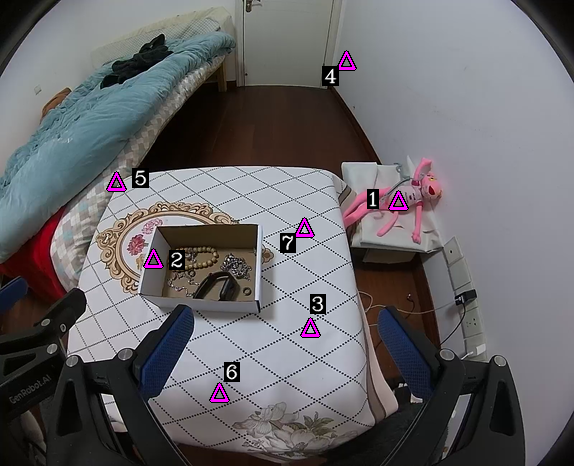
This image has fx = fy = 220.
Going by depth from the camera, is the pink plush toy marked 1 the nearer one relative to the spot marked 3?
No.
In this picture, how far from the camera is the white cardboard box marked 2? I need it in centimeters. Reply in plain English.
Its depth is about 30.9 centimeters.
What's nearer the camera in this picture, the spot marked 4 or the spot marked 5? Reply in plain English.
Looks like the spot marked 5.
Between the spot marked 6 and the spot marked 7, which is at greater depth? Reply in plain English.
Looks like the spot marked 7.
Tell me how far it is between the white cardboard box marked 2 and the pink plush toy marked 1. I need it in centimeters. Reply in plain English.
Roughly 81.3 centimeters.
